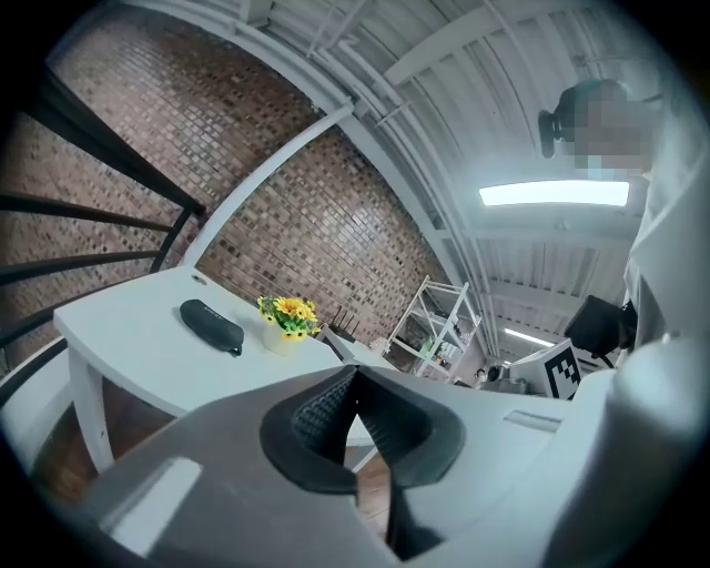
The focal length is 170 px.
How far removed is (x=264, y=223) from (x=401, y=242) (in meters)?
1.459

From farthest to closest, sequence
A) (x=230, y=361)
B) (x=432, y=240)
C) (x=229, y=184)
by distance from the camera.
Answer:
(x=432, y=240) → (x=229, y=184) → (x=230, y=361)

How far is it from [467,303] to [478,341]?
3.473 meters

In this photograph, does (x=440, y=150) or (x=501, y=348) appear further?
(x=501, y=348)

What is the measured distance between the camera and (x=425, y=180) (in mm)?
1589

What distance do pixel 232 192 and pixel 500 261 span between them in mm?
3539

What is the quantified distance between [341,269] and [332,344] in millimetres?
710

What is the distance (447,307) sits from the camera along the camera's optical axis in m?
2.353

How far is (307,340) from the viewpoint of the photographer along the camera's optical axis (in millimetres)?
772

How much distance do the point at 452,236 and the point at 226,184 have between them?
2.525 m

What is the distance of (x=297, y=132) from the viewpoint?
3.703 feet

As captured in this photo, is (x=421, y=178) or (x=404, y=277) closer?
(x=421, y=178)

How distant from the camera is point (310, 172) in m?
1.271

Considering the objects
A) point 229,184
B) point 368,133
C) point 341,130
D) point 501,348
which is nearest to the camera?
point 229,184

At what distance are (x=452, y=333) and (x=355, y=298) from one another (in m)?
1.179

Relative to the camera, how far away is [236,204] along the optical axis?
3.061 feet

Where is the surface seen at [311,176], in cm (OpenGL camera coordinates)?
(-37.8, 91.9, -128.3)

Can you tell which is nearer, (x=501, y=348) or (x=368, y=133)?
(x=368, y=133)

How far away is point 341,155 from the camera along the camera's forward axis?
1374 millimetres

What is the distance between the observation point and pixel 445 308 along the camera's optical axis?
2437 mm

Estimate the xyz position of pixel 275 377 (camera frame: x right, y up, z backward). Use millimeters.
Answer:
(-191, -229, -350)

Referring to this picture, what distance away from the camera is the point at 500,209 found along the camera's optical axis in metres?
1.573

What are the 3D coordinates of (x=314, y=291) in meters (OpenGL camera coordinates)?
(-0.365, -0.076, -1.485)
